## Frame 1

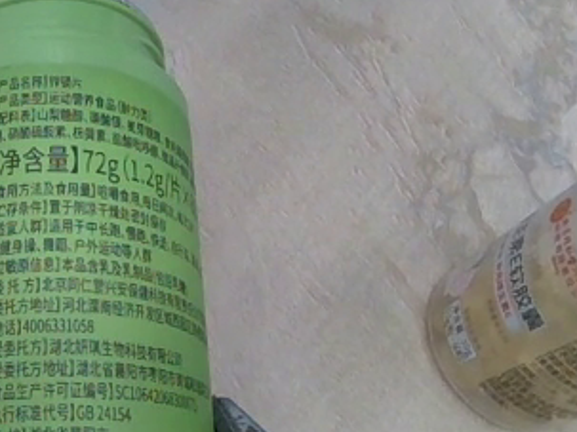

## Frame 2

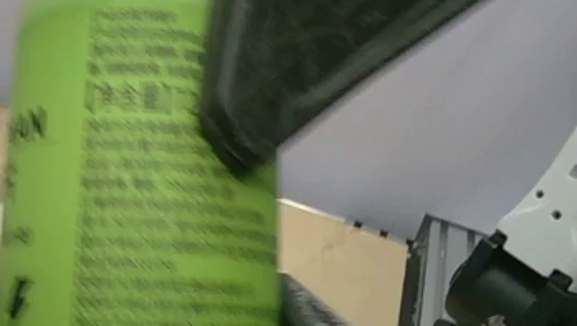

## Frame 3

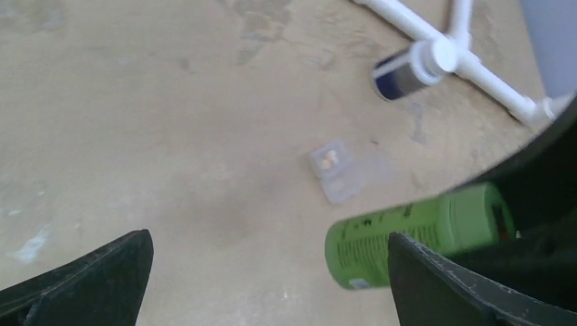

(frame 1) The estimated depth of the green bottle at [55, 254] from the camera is 0.110 m.
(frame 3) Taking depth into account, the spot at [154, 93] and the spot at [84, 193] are 0.101 m apart.
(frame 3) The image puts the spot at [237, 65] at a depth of 0.389 m.
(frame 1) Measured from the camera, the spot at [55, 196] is 0.114 m away.
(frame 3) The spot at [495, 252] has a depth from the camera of 0.189 m.
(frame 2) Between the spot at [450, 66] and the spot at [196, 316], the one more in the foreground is the spot at [196, 316].
